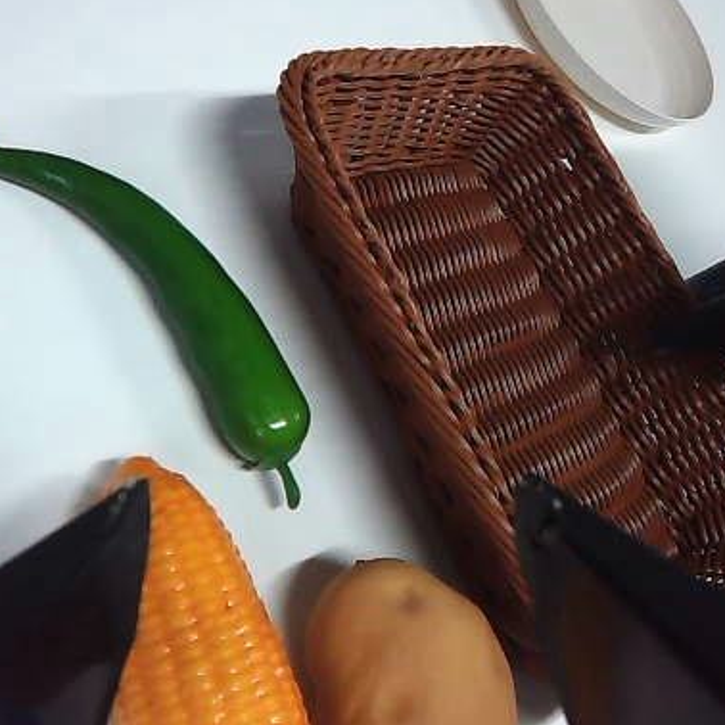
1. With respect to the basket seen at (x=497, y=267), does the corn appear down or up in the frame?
down
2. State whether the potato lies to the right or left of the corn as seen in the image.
right
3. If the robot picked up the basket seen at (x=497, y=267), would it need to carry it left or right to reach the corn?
left
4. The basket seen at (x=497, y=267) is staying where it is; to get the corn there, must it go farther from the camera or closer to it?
farther
